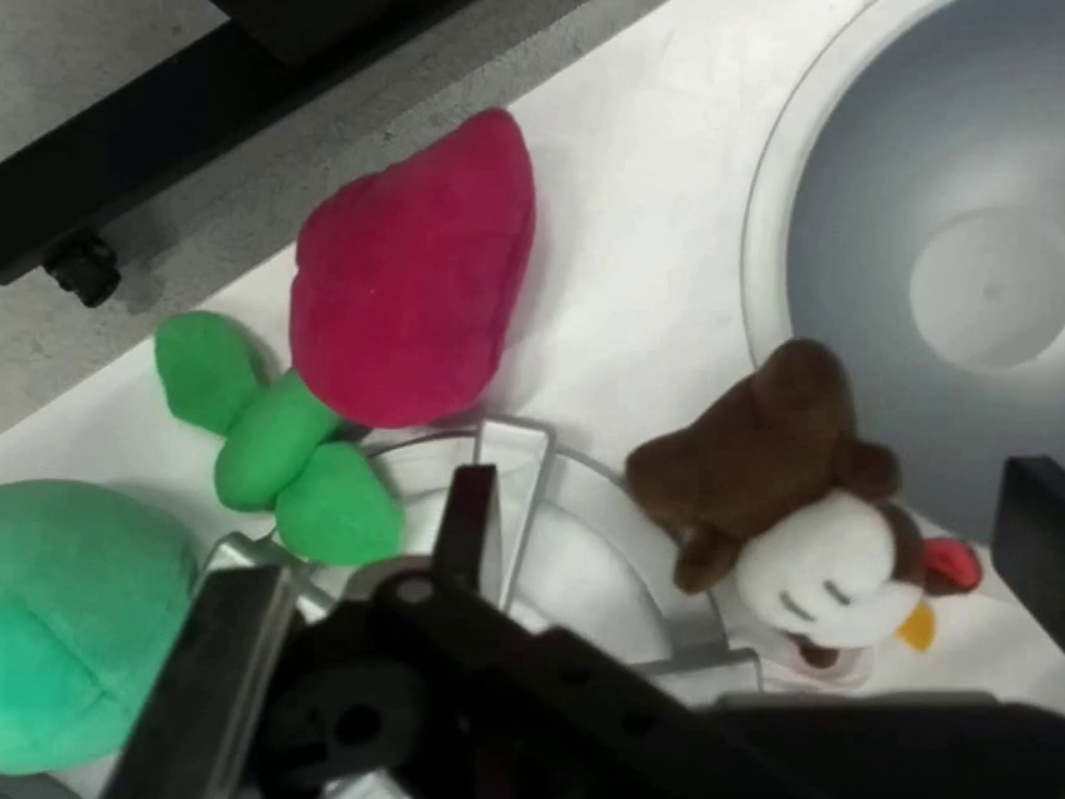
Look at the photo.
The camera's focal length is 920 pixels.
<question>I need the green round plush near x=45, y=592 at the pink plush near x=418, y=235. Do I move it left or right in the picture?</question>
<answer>right</answer>
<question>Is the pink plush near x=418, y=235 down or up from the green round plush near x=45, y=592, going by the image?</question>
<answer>up</answer>
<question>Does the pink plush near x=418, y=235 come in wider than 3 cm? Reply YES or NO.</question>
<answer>YES</answer>
